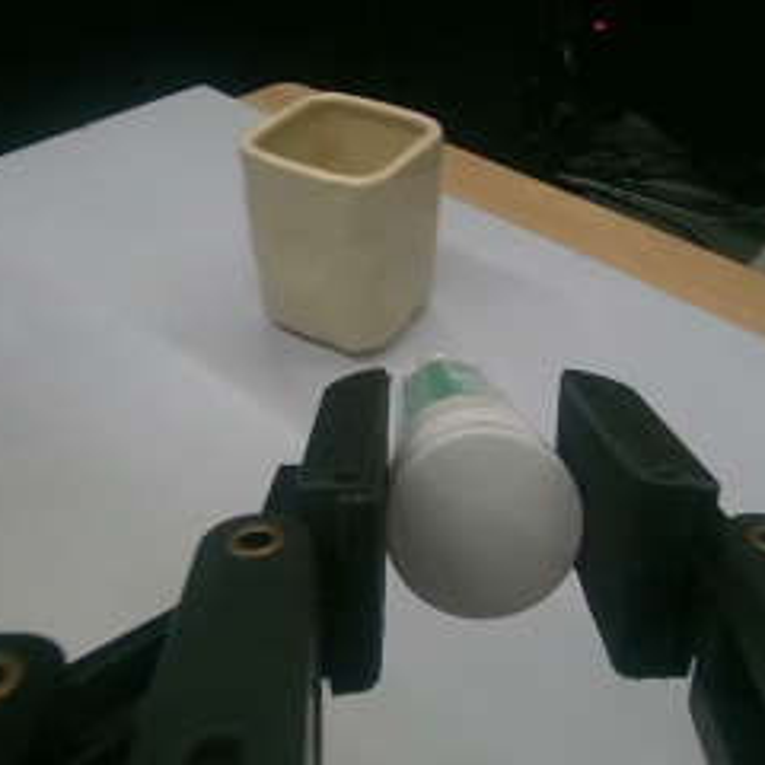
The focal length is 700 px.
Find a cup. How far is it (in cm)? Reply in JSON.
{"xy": [355, 256], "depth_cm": 32.9}
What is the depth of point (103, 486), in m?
0.312
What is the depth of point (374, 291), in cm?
34.8
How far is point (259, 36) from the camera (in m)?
1.273
